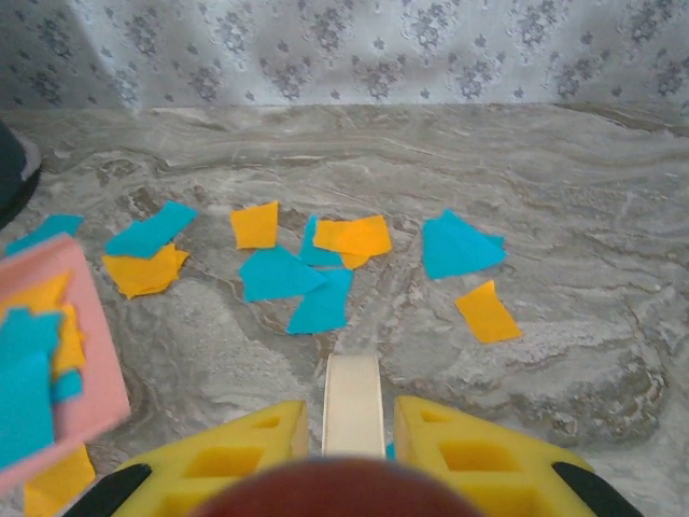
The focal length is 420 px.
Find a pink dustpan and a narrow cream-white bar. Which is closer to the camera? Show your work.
Pink dustpan: pixel (84, 417), depth: about 20.4 cm
Narrow cream-white bar: pixel (352, 409), depth: about 10.1 cm
Comparison: 10.1 < 20.4
Answer: narrow cream-white bar
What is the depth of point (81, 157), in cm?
53.1
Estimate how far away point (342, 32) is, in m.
0.49
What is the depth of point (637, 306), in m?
0.35
